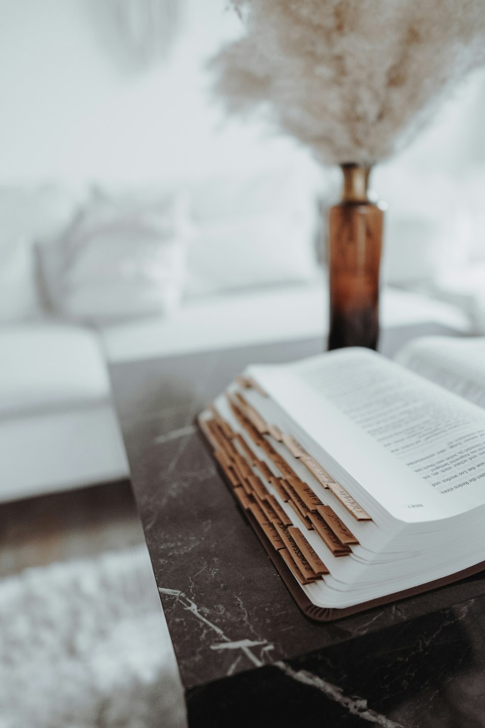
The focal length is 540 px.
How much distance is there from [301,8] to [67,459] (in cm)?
115

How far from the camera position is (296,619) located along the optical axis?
17.4 inches

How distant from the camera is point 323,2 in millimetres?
686

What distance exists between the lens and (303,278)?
2024mm

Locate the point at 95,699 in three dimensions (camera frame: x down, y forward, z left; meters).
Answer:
(0.57, 0.92, 0.25)

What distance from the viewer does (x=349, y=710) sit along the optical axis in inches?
17.4

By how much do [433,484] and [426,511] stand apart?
45 millimetres

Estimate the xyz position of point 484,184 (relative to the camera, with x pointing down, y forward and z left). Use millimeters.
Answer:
(-746, 2251, -1008)

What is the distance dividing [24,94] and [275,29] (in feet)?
5.78

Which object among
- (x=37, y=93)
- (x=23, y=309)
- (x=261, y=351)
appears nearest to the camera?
(x=261, y=351)

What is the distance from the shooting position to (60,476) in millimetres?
1438

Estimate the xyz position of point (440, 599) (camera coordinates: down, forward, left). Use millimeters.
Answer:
(196, 453, -165)

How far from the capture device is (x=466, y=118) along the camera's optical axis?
2.81 metres

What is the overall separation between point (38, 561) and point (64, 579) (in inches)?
4.9

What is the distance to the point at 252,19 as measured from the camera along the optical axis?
724 mm

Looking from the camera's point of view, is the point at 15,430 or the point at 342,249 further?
the point at 15,430

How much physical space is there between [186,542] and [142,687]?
1.81 feet

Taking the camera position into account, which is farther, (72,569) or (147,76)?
(147,76)

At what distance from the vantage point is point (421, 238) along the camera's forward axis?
2.01m

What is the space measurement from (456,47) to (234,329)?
97cm

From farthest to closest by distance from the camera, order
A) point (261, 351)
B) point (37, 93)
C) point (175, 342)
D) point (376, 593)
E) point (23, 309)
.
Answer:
point (37, 93) → point (23, 309) → point (175, 342) → point (261, 351) → point (376, 593)

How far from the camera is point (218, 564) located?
1.70 feet

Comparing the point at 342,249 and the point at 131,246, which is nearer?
the point at 342,249
